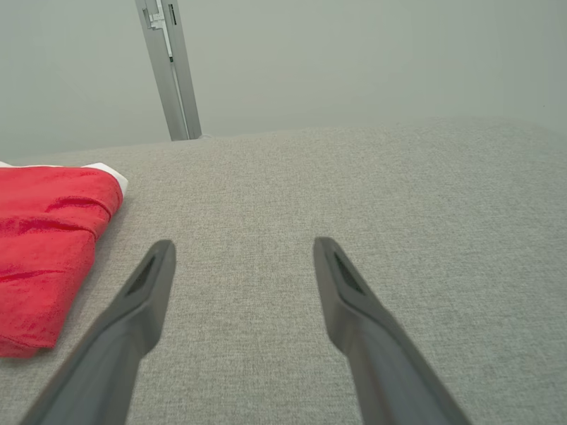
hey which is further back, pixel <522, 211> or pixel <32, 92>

pixel <32, 92>

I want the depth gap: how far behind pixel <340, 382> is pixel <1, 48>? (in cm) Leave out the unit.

45.3

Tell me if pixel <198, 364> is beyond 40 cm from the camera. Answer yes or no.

No

